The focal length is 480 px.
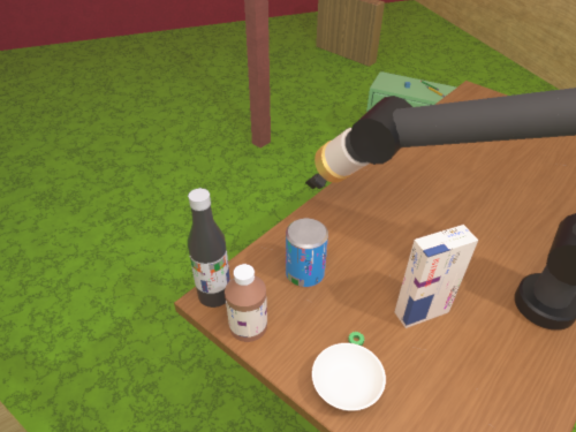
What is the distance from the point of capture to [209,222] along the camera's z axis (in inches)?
28.44

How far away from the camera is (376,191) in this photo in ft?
3.522

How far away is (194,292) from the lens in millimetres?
859

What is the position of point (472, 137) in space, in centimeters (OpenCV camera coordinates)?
(26.8, -11.3, 68.4)

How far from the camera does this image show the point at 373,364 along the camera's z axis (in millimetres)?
727

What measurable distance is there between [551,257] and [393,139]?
30.7cm

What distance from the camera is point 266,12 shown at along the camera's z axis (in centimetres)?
216.2

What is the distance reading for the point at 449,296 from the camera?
789mm

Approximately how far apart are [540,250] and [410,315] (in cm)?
36.1

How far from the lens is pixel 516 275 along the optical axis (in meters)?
0.891

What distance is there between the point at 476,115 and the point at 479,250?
0.364 m

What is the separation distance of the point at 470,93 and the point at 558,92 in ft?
2.793

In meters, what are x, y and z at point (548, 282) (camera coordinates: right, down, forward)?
(0.435, 0.111, 0.773)

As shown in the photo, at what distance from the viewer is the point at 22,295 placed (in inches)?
72.79

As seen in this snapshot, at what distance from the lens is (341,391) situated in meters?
0.713

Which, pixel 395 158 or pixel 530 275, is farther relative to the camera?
pixel 395 158

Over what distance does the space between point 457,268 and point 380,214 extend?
0.300 metres

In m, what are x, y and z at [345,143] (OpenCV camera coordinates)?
(0.100, -0.126, 0.832)

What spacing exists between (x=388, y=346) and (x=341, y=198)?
0.380 m
